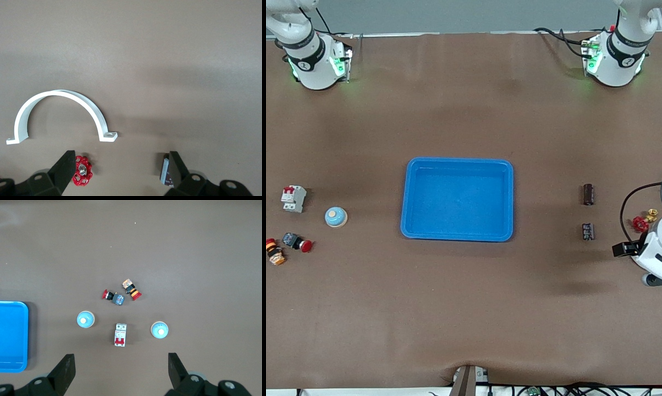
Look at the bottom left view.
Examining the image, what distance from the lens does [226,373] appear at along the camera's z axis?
600 mm

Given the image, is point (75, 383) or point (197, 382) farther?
point (75, 383)

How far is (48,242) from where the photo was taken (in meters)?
0.598

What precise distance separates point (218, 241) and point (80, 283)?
1.783 feet

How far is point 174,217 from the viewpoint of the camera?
0.593 m

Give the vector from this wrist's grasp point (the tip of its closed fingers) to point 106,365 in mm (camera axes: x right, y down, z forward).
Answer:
(-86, 196, 440)

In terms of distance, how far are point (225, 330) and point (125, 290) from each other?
1.337 ft

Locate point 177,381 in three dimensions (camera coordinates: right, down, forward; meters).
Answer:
(0.034, 0.062, 0.117)

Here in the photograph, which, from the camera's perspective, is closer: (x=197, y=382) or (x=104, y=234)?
(x=197, y=382)

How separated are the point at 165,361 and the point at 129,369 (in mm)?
139

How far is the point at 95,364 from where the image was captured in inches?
23.78

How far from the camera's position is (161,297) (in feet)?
1.965

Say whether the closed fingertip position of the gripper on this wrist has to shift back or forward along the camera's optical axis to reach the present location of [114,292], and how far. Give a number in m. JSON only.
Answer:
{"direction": "forward", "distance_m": 0.435}

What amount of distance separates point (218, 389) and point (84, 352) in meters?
0.576

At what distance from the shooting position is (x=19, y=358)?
60.2 centimetres

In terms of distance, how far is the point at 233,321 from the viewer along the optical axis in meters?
0.598

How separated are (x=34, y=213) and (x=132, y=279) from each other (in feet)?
1.478

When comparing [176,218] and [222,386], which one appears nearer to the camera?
[222,386]

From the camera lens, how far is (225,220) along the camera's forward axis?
59.2 cm

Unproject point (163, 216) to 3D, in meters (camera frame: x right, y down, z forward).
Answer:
(0.119, -0.310, 0.593)

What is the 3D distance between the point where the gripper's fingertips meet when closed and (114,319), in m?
0.441

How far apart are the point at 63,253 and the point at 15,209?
0.248 meters

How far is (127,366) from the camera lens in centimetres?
60.3

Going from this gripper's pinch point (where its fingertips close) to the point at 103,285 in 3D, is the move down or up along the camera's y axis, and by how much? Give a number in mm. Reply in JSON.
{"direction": "up", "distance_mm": 108}

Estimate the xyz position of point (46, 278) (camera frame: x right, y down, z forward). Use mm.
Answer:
(-326, -77, 600)
